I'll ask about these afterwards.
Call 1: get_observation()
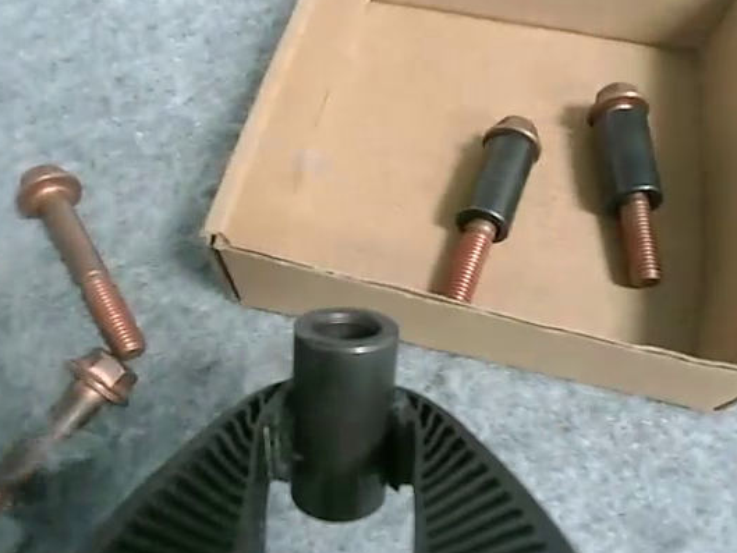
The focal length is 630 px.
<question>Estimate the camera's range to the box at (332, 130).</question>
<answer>0.229 m</answer>
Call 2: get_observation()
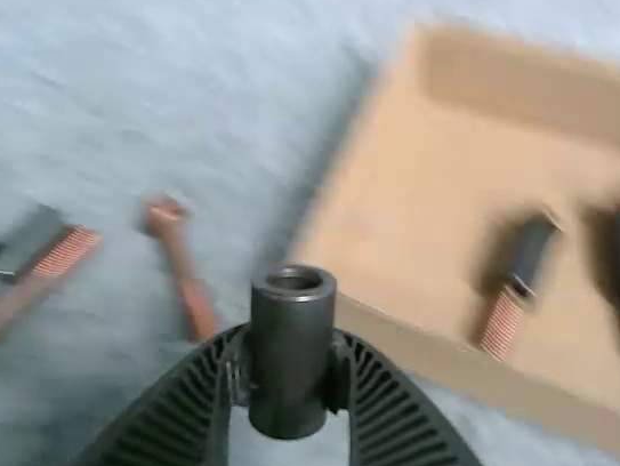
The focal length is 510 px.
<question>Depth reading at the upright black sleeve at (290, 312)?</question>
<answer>0.106 m</answer>
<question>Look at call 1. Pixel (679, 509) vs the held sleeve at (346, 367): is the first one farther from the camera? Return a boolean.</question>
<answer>true</answer>
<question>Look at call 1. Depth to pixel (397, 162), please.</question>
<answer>0.222 m</answer>
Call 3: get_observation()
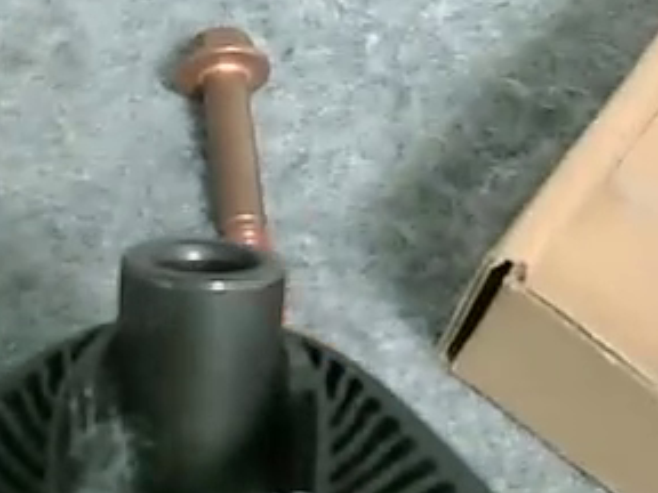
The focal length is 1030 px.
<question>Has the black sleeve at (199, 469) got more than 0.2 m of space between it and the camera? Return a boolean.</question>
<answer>false</answer>
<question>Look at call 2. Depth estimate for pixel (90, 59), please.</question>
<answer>0.292 m</answer>
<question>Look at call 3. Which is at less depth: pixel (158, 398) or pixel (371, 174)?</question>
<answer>pixel (158, 398)</answer>
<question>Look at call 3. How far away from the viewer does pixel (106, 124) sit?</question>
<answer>0.214 m</answer>
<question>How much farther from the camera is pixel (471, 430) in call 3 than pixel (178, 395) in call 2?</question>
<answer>0.098 m</answer>
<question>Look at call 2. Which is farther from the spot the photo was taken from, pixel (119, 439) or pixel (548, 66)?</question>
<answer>pixel (548, 66)</answer>
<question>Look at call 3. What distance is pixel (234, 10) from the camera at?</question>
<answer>0.236 m</answer>
